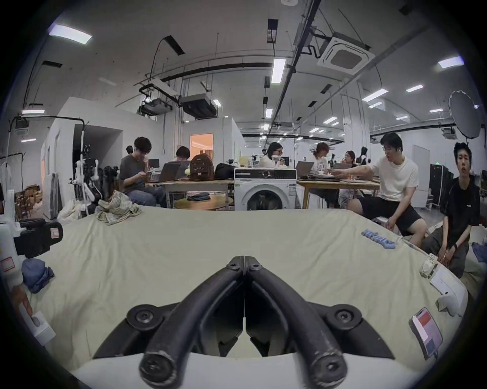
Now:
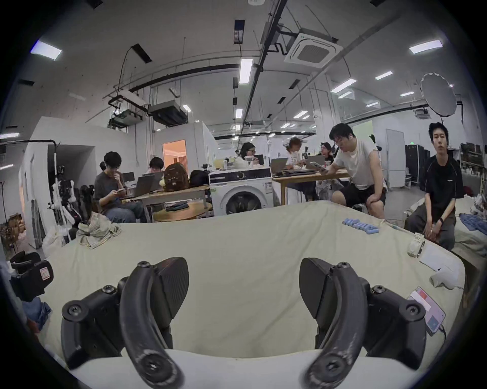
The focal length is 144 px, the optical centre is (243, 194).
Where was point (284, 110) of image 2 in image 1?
[314, 114]
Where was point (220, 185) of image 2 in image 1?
[244, 180]
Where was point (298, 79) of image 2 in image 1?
[330, 84]
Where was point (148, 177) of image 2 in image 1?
[174, 164]
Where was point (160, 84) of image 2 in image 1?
[192, 76]
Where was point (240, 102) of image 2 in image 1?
[270, 101]
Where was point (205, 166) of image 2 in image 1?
[230, 161]
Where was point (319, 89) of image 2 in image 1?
[350, 96]
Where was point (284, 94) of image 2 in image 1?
[315, 98]
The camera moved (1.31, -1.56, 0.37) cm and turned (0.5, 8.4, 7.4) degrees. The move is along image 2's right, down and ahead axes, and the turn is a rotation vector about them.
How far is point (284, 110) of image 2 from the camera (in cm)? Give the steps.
Same point in image 1: (314, 114)
Lens distortion: too large to triangulate
Depth ~ 727.2 cm
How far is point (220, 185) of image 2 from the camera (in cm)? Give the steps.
Same point in image 1: (244, 180)
Lens distortion: small
With the camera's turn undone = (244, 180) rotated by (-0.5, -8.4, -7.4) degrees = (221, 182)
Disparity in y = 182 - 185 = -3 px, too small to triangulate
Depth ~ 130.2 cm
